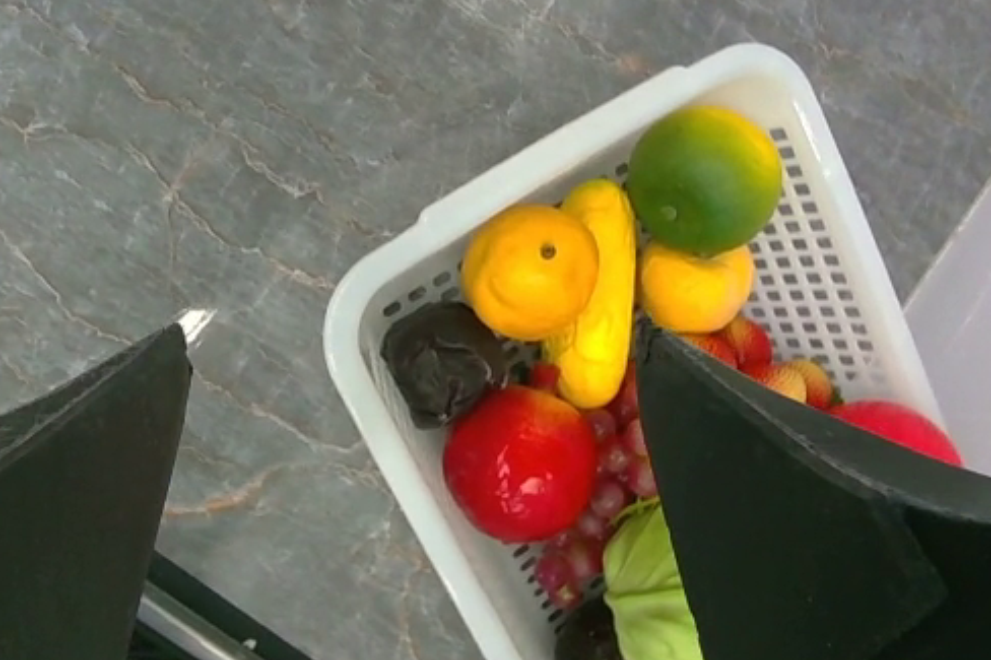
The orange fruit at column 531, row 267: how far in front of the fingers, along the direction the hand points?
Roughly 13.3cm.

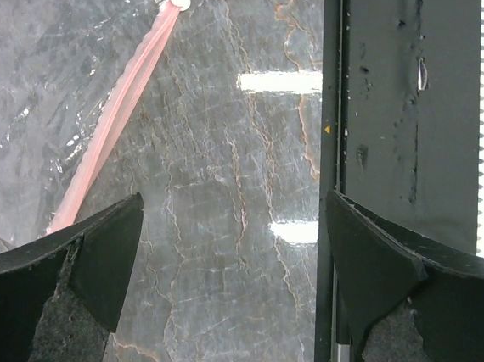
The pink zipper strip at column 125, row 95: how far in front of the fingers, along the direction the hand points?
Roughly 14.2cm.

